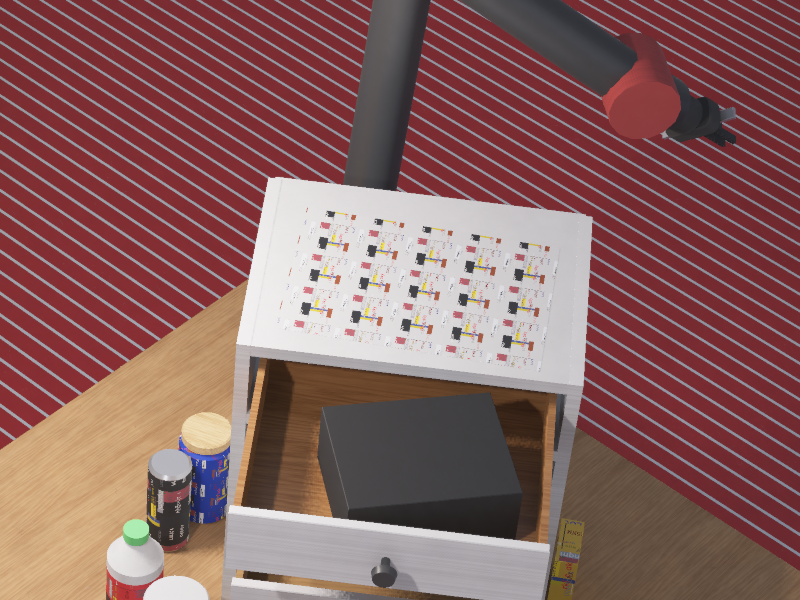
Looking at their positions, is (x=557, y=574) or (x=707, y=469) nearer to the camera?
(x=557, y=574)

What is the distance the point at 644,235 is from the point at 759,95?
540 millimetres

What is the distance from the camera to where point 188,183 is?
5.269 metres

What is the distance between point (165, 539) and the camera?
3.311 m

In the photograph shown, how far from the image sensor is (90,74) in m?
5.493

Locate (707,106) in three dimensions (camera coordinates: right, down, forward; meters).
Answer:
(0.382, -0.240, 3.371)

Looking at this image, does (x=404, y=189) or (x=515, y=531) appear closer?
(x=515, y=531)

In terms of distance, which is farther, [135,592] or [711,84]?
[711,84]

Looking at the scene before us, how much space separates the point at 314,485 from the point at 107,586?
36.6 centimetres

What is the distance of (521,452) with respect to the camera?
3.037 meters

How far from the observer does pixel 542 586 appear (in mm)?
2851

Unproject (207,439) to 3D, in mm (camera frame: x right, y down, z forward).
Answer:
(-233, 169, 3286)

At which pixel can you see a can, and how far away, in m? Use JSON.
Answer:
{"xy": [169, 498], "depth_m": 3.262}

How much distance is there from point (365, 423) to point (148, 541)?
0.373m

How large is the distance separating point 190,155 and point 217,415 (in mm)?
2067

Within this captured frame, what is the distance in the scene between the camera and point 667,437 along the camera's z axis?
191.53 inches

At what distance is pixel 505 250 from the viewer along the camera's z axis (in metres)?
3.131

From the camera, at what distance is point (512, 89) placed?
18.286ft
